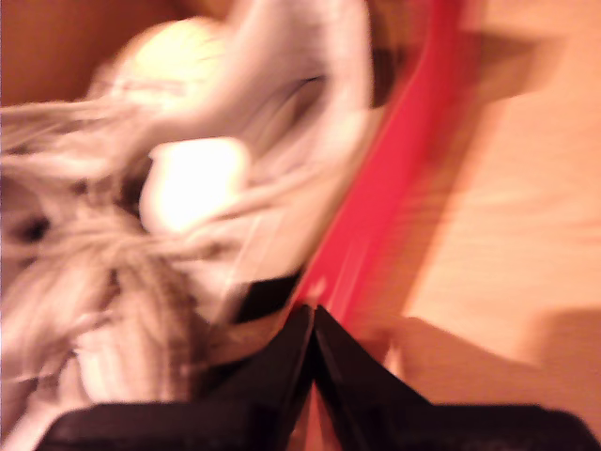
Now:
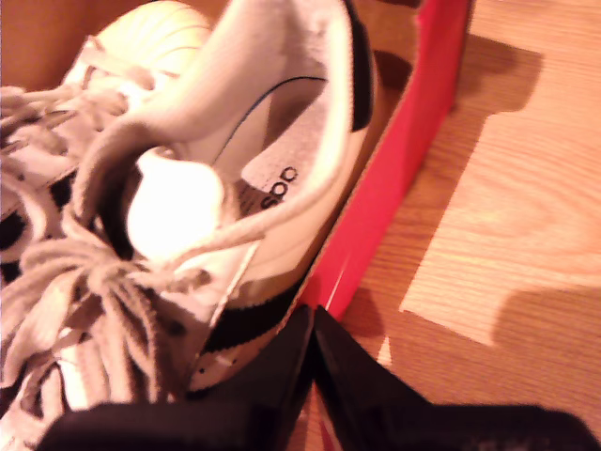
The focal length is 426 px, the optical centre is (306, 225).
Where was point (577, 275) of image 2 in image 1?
out of view
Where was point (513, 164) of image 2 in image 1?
[516, 148]
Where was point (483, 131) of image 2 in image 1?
[483, 118]
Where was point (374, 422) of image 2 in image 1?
on the gripper
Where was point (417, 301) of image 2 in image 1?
[426, 290]
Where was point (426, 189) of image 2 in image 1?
[430, 179]
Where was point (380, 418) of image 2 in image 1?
on the gripper
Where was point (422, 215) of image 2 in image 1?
[426, 205]
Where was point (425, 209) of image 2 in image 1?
[430, 198]
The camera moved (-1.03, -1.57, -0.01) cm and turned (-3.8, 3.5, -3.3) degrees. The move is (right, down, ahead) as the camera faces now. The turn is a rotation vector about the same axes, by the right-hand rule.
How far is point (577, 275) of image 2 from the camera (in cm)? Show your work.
In image 1: out of view, so can't triangulate
Estimated depth ≈ 18.9 cm
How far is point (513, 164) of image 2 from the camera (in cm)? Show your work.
In image 1: (516, 148)
Lens distortion: small
With the camera's turn undone = (516, 148) rotated by (3.8, -3.5, 3.3) degrees = (492, 132)
Parallax in y = 132 - 164 = -32 px
Pixels from centre = 132 - 225 = -93 px
Depth = (focal length * move down - pixels from centre * move ahead) / parallax = (426 * (-1.57) - (-93) * (-0.01)) / (-32) = (-668.82 - 0.93) / (-32) = -669.75 / (-32) = 20.9 cm
